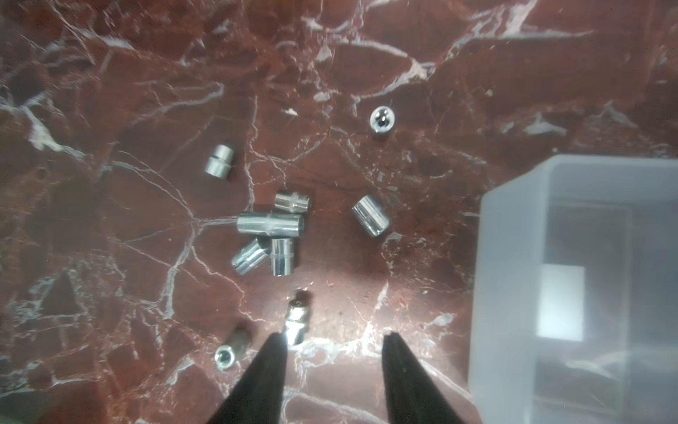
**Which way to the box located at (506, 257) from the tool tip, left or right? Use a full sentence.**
In the photo, the box located at (506, 257) is found to the right of the gripper.

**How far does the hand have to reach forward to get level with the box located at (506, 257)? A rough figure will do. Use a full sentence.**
In the gripper's forward direction, the gap from the tips to the box located at (506, 257) measures 4 cm.

